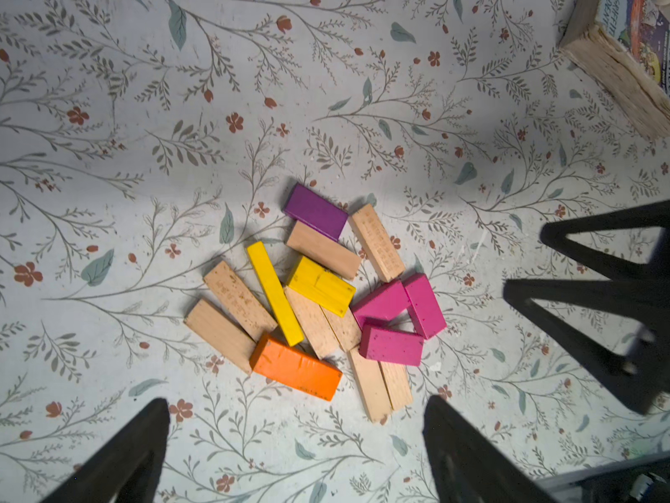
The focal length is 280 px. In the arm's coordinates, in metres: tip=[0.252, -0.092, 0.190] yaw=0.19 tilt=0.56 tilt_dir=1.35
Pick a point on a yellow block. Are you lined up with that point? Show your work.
Yellow block: pixel (313, 280)
Spot straight below the gripper: (250, 317)
Offset right in the image ≈ 0.054 m
Offset up in the image ≈ 0.031 m
Image right, in the arm's axes = (cos(yaw), sin(yaw)) = (cos(0.19), sin(0.19)) = (0.982, 0.189)
Image up, in the arm's axes = (-sin(yaw), cos(yaw)) = (-0.189, 0.982)
Move = offset right × image right + offset up × image up = 0.054 × (0.982, 0.189) + 0.031 × (-0.189, 0.982) = (0.047, 0.041) m
Target = tip + move = (0.252, -0.092) + (0.047, 0.041) = (0.299, -0.051) m
Length of the move = √(0.047² + 0.041²) = 0.062 m
Lined up (within 0.02 m)? 0.062 ≥ 0.02, so no
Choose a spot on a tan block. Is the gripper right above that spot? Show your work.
Tan block: pixel (237, 299)
Spot straight below the gripper: (250, 317)
Offset right in the image ≈ -0.011 m
Offset up in the image ≈ 0.015 m
Image right, in the arm's axes = (cos(yaw), sin(yaw)) = (cos(0.19), sin(0.19)) = (0.982, 0.189)
Image up, in the arm's axes = (-sin(yaw), cos(yaw)) = (-0.189, 0.982)
Move = offset right × image right + offset up × image up = -0.011 × (0.982, 0.189) + 0.015 × (-0.189, 0.982) = (-0.014, 0.013) m
Target = tip + move = (0.252, -0.092) + (-0.014, 0.013) = (0.238, -0.079) m
Length of the move = √((-0.014)² + 0.013²) = 0.019 m
Lined up (within 0.02 m)? 0.019 < 0.02, so yes
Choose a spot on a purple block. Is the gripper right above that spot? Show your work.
Purple block: pixel (307, 208)
Spot straight below the gripper: (250, 317)
Offset right in the image ≈ 0.052 m
Offset up in the image ≈ 0.093 m
Image right, in the arm's axes = (cos(yaw), sin(yaw)) = (cos(0.19), sin(0.19)) = (0.982, 0.189)
Image up, in the arm's axes = (-sin(yaw), cos(yaw)) = (-0.189, 0.982)
Move = offset right × image right + offset up × image up = 0.052 × (0.982, 0.189) + 0.093 × (-0.189, 0.982) = (0.033, 0.101) m
Target = tip + move = (0.252, -0.092) + (0.033, 0.101) = (0.285, 0.009) m
Length of the move = √(0.033² + 0.101²) = 0.106 m
Lined up (within 0.02 m)? 0.106 ≥ 0.02, so no
